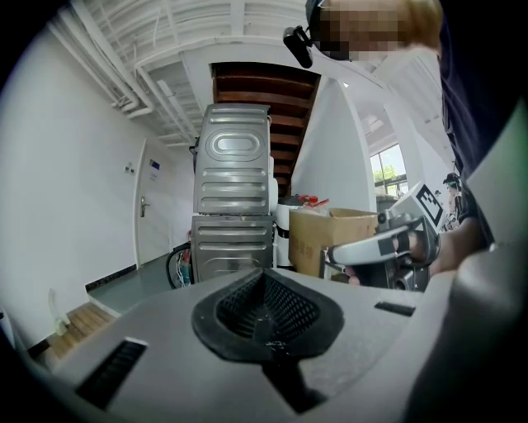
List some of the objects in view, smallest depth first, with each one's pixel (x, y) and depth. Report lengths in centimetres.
- cardboard box: [309, 234], 70.4 cm
- gray metal appliance: [232, 231], 73.5 cm
- white cylindrical tank: [284, 206], 139.1 cm
- white door: [154, 197], 185.6 cm

